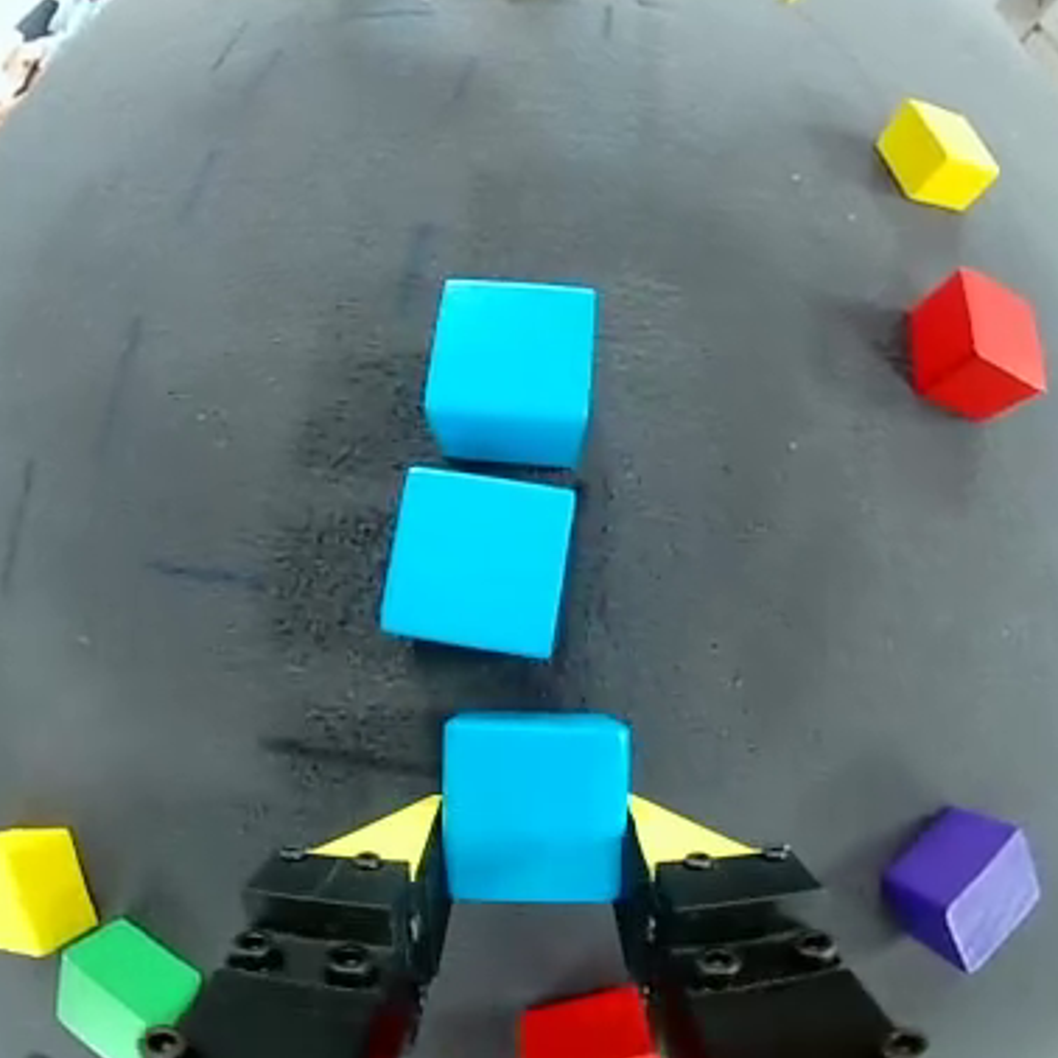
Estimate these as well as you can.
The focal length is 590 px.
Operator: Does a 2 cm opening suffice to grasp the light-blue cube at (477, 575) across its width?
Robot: No
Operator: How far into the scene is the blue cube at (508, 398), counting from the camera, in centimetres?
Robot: 10.4 cm
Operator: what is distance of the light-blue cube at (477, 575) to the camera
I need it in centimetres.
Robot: 10.1 cm
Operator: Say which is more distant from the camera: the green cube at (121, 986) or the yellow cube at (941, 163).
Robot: The yellow cube
